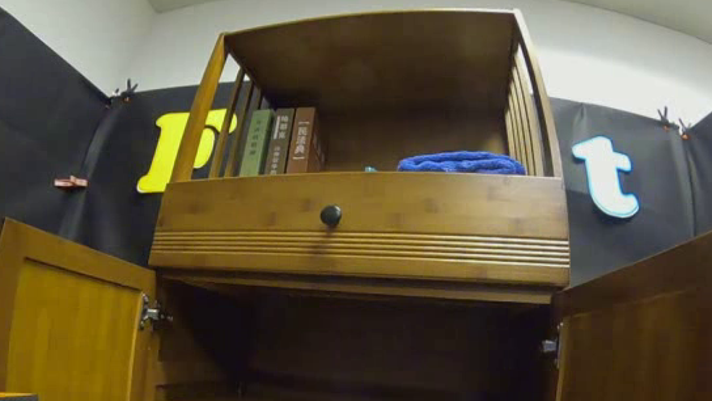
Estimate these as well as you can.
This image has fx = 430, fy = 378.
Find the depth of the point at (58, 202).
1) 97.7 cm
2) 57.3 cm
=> 1
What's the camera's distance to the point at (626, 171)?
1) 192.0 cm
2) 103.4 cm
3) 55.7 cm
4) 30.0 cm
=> 2
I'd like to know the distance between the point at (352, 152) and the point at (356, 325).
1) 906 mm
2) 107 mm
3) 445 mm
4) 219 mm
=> 3
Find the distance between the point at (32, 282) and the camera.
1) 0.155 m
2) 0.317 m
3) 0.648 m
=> 2
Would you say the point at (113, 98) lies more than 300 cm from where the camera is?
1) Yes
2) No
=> 2
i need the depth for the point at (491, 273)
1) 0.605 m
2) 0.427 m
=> 2
